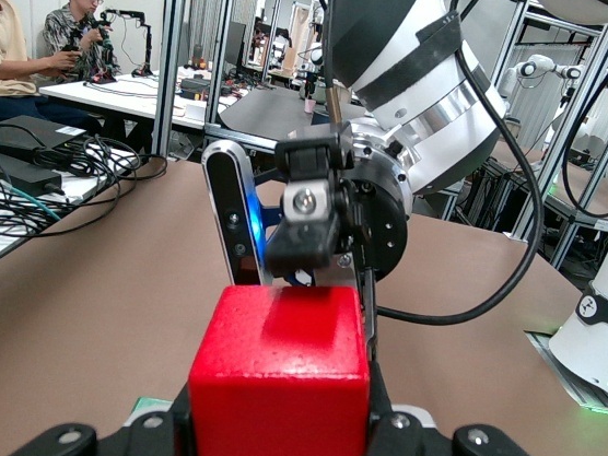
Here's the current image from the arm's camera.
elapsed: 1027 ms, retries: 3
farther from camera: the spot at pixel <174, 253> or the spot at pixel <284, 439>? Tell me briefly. The spot at pixel <174, 253> is farther.
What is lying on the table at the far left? It's a tangle of black cables beside some dark boxes.
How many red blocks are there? Just one.
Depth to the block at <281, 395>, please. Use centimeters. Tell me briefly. It's roughly 11.2 cm from the lens.
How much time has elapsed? 1027 ms
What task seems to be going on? A robot gripping a block.
